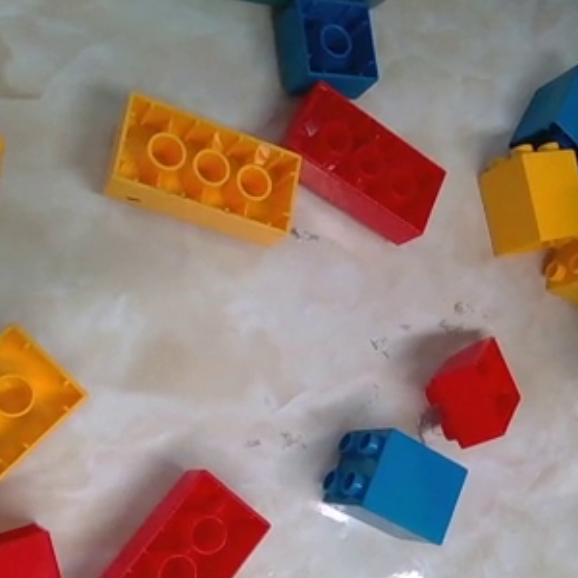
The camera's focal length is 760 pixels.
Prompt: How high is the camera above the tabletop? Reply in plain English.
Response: It's 271 millimeters up.

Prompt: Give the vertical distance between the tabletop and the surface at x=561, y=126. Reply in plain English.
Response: Its height is 31 millimeters.

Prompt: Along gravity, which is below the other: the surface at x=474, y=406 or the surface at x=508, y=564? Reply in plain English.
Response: The surface at x=508, y=564 is lower.

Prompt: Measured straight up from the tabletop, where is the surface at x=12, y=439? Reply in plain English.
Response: It's 20 millimeters up.

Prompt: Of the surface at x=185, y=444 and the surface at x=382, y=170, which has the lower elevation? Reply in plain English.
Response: It's the surface at x=185, y=444.

